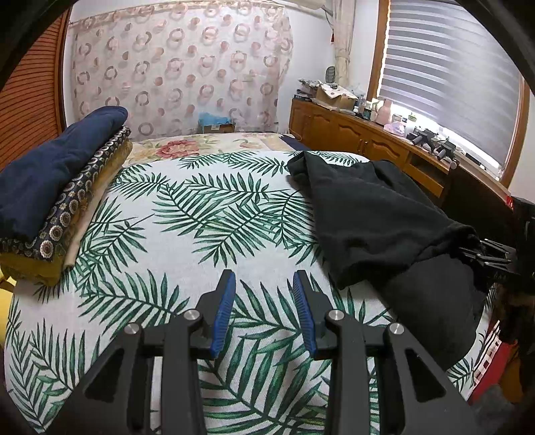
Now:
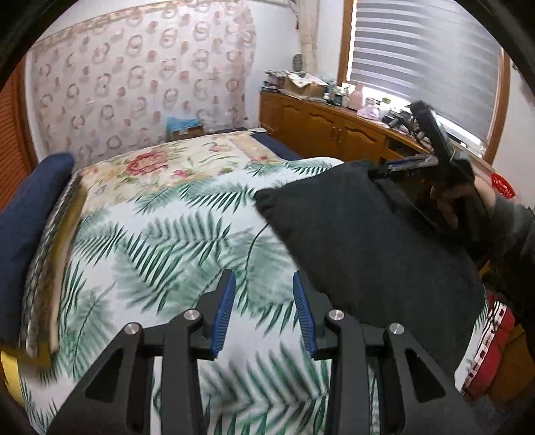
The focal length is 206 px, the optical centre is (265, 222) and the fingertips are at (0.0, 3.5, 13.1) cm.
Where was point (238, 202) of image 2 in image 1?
[276, 170]
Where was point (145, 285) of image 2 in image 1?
[184, 218]
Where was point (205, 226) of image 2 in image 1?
[246, 182]
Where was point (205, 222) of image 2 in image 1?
[246, 180]
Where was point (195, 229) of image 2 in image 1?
[236, 183]
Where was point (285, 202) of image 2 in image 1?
[318, 175]
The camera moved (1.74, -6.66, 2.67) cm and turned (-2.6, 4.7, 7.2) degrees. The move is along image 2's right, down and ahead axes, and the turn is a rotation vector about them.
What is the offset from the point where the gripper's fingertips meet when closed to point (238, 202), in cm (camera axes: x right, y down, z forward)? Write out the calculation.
Same point in image 1: (276, 170)
Lens distortion: small
Without the rotation = (276, 170) rotated by (2.6, -4.7, -7.2) degrees = (252, 160)
Shift in y = 160 − 202 = -42 px
Pixels from centre = 160 − 222 = -62 px
Depth = (focal length × move down − pixels from centre × move ahead) / shift = (206 × (-6.66) − (-62) × 2.67) / (-42) = (-1371.96 − (-165.54)) / (-42) = -1206.42 / (-42) = 28.7 cm
Right of the camera = (x − centre x) × depth / focal length = (238 − 265) × 28.7 / 206 = -3.8 cm
Down from the camera = (y − centre y) × depth / focal length = (202 − 222) × 28.7 / 206 = -2.8 cm
Offset = (right, down, depth) − fingertips = (-3.8, -2.8, 28.7) − (0.0, 3.5, 13.1) = (-3.8, -6.3, 15.6) cm
Between the fingers? no
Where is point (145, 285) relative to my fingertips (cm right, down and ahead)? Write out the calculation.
Same point in image 1: (184, 218)
Lens distortion: too large to triangulate
Depth ≈ 17.4 cm
Right of the camera ≈ -12.1 cm
Down from the camera ≈ 6.4 cm
Offset = (right, down, depth) − fingertips = (-12.1, 6.4, 17.4) − (0.0, 3.5, 13.1) = (-12.1, 2.9, 4.3) cm
Between the fingers? no
